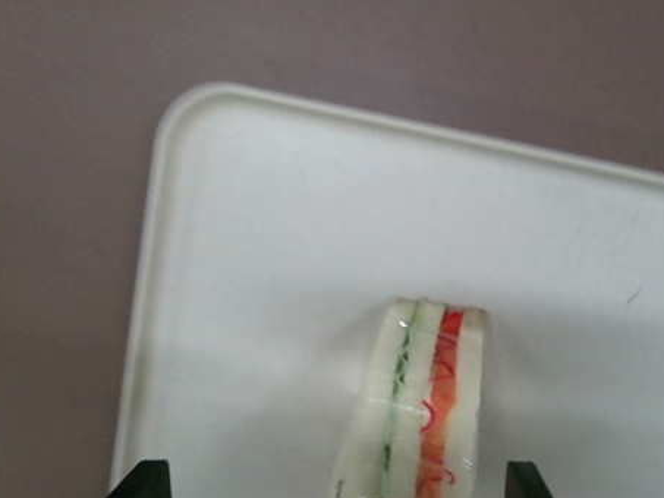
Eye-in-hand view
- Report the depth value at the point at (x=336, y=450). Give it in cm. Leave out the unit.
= 29.9
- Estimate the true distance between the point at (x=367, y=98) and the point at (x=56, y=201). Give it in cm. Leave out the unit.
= 17.0
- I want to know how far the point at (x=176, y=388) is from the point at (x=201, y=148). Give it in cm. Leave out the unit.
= 12.7
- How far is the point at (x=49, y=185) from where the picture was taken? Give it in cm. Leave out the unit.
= 31.1
